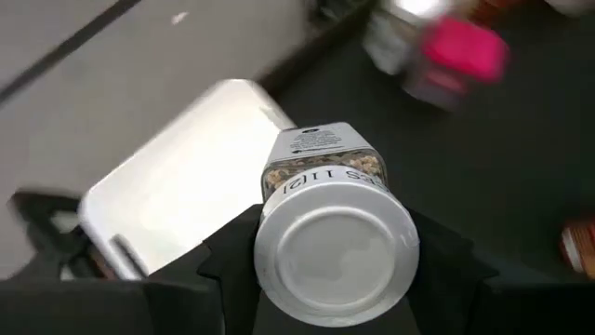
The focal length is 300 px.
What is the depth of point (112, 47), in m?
1.332
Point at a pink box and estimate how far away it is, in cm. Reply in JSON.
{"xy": [459, 61], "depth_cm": 28.2}
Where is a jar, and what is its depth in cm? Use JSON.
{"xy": [329, 144], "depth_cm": 11.5}
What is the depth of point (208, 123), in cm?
28.7
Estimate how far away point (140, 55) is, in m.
1.320
